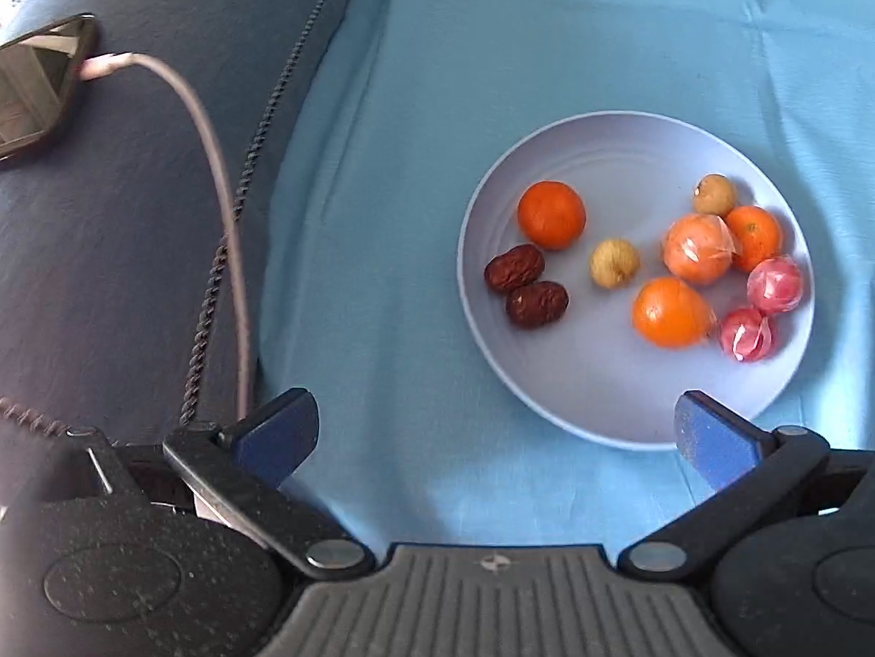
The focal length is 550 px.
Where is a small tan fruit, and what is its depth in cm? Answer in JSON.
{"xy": [616, 264], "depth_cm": 27.7}
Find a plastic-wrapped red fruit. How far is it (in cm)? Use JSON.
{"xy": [775, 283], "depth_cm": 26.0}
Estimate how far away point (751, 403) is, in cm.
24.7
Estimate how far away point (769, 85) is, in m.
0.359
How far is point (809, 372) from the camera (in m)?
0.267
